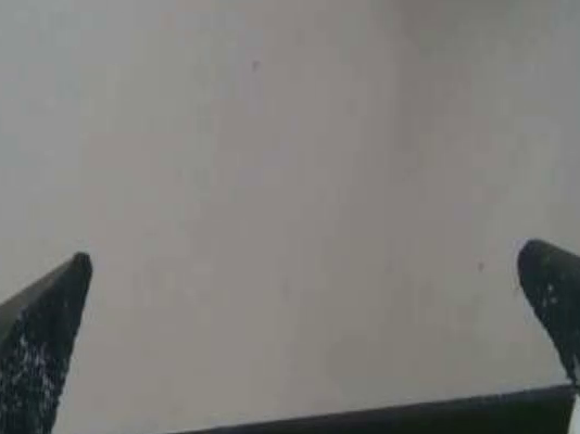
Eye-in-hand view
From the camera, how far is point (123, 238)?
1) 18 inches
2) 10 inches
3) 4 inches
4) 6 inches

1) 18 inches

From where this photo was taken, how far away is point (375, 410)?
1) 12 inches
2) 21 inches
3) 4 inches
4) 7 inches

2) 21 inches

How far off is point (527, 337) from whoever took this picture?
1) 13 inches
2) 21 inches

2) 21 inches

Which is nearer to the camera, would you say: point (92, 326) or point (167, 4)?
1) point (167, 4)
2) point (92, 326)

1) point (167, 4)

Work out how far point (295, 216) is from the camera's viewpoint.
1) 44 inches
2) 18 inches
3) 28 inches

2) 18 inches

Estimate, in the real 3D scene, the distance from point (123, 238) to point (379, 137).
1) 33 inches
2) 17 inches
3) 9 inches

3) 9 inches

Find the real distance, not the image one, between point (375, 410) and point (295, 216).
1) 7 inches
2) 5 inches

1) 7 inches

